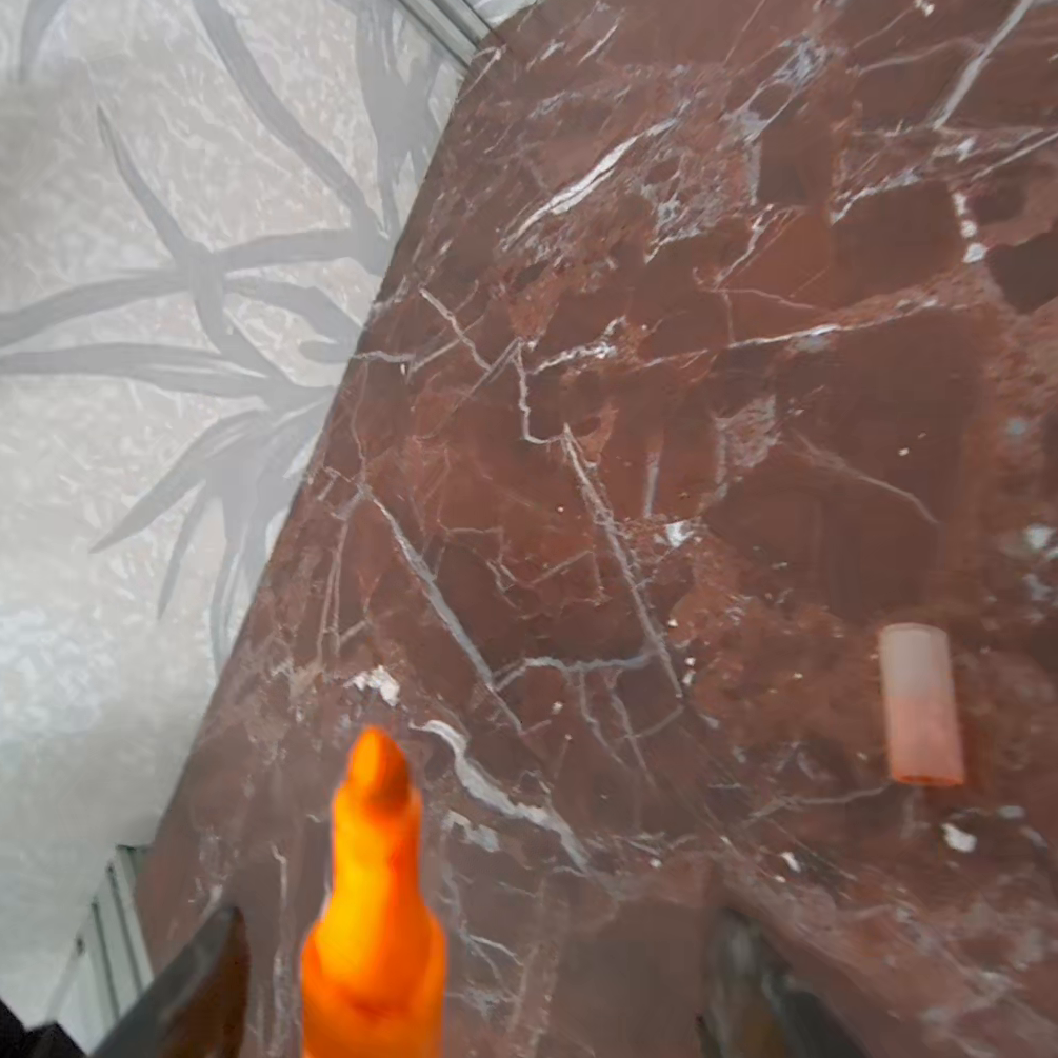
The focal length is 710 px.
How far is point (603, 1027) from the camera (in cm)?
22.3
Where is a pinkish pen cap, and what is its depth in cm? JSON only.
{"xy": [923, 731], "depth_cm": 17.6}
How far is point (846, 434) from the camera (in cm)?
22.8
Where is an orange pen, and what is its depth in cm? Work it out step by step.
Position in the image: (376, 955)
Opposite edges: (305, 943), (444, 943)
Apparent size = 444 - 305 = 139 px
True size: about 1.4 cm
Depth = focal length * true size / apparent size = 710 * 1.4 / 139 = 7.2 cm
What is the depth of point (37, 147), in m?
0.499
